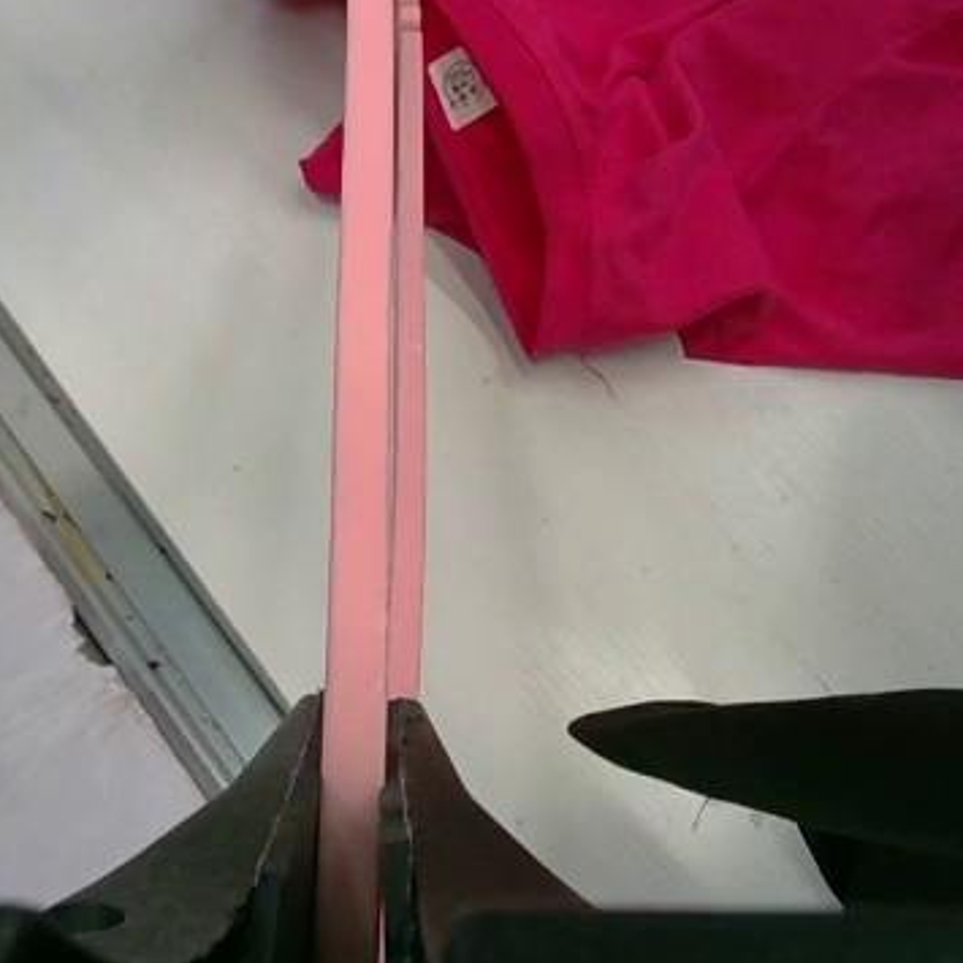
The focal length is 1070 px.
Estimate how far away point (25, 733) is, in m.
0.394
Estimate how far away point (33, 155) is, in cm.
45.8
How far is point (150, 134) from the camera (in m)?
0.456
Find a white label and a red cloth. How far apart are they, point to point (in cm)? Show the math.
White label: at (465, 93), depth ≈ 40.1 cm
Red cloth: at (777, 147), depth ≈ 40.6 cm
Gap across the image ≈ 12.2 cm
Depth gap = 40.6 − 40.1 = 0.5 cm
Straight-line distance = √(gap across the image² + depth gap²) = √(12.2² + 0.5²) = 12.2 cm
